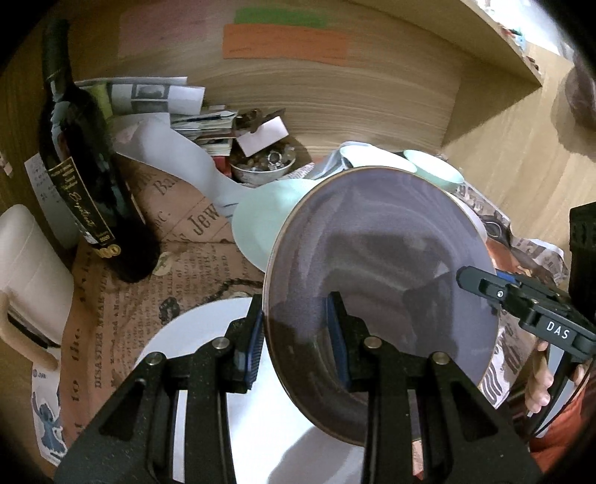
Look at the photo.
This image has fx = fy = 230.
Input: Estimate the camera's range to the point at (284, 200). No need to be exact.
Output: 31 centimeters or so.
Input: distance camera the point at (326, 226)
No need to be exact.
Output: Approximately 14 centimeters.
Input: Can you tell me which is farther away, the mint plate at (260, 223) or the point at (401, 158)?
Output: the point at (401, 158)
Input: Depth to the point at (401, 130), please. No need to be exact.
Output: 41 centimeters from the camera.
